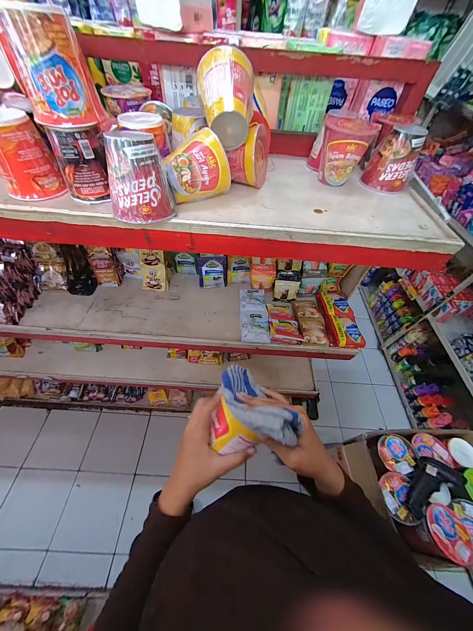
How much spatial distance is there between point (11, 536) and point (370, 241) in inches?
75.08

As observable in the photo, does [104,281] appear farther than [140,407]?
No

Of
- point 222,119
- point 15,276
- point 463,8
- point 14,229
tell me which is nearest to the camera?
point 222,119

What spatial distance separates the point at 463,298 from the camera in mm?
1280

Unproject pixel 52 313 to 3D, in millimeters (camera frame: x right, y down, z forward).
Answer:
(-592, -5, 718)

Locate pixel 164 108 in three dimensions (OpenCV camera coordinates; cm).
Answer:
(-15.7, -45.0, 48.4)

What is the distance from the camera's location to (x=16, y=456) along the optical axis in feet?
4.15

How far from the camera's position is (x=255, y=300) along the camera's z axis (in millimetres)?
761

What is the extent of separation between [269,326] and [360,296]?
1.82 m

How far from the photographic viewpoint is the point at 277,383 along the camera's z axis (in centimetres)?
109.4

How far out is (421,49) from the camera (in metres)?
0.47

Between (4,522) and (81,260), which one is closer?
(81,260)

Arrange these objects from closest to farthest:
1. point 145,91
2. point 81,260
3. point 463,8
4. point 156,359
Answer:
point 145,91 < point 81,260 < point 156,359 < point 463,8

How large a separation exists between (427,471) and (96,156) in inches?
40.32

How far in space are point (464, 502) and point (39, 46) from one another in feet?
4.08

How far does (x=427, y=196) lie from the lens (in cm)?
50.5

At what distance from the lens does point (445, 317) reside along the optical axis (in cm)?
131.3

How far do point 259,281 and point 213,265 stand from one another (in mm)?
173

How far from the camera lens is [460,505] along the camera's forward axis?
1.941 feet

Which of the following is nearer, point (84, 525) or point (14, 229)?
point (14, 229)

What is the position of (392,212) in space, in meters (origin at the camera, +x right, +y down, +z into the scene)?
(0.332, -0.219, 0.475)

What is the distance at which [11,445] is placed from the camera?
1.29 m

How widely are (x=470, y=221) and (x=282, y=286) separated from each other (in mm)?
1203
